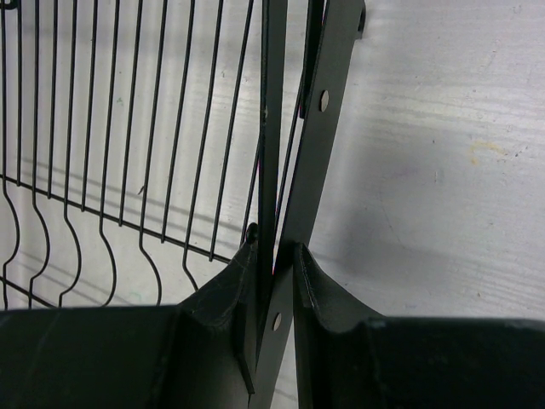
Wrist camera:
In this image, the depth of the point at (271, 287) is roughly 0.128 meters.
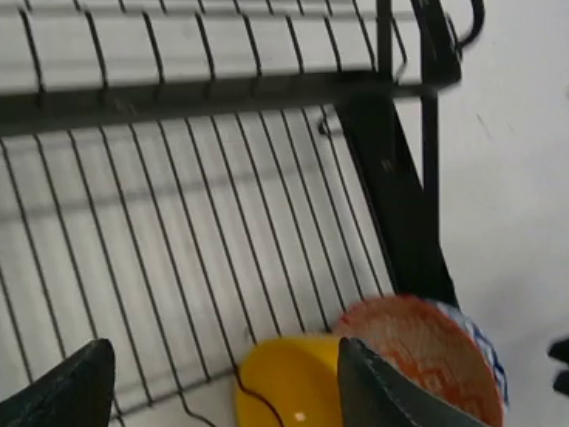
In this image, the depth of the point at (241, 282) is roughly 0.374 meters.
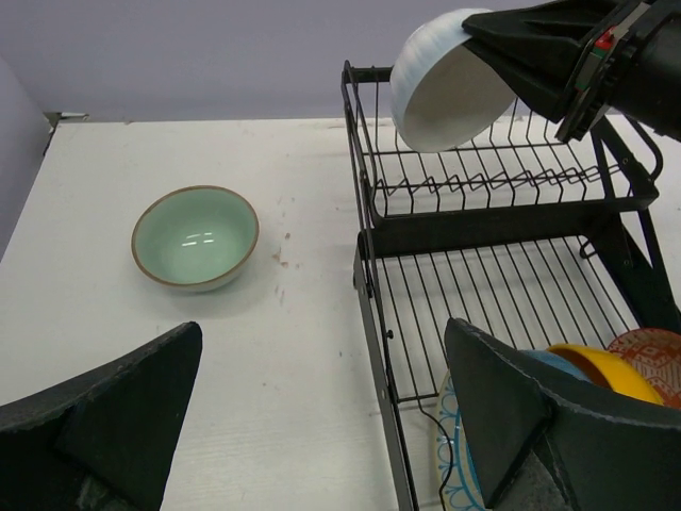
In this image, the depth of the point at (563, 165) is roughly 0.567 meters.
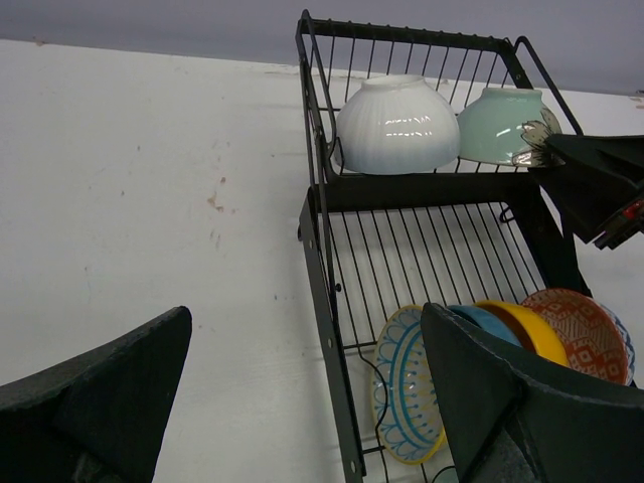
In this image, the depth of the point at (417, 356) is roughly 0.355 meters.
